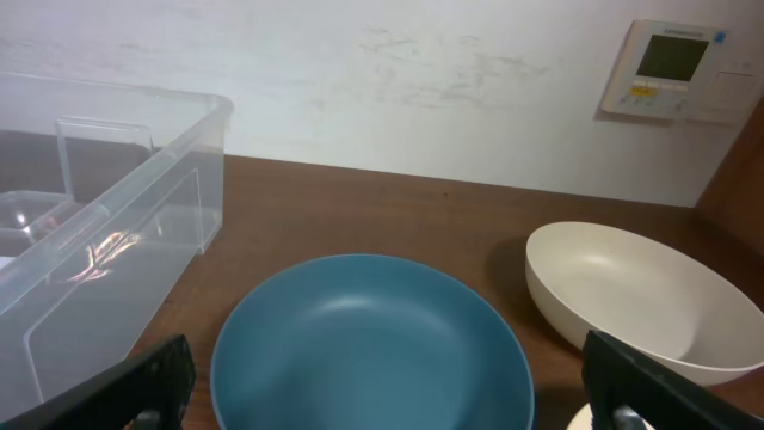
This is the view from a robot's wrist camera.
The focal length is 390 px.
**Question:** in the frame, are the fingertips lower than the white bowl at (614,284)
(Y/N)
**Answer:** Y

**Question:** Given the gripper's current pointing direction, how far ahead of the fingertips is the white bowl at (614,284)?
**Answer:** ~28 cm

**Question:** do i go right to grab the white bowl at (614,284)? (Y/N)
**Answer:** Y

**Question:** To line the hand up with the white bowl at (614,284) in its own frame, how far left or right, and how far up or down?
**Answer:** right: 26 cm; down: 18 cm

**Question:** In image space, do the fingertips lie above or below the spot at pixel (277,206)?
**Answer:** below

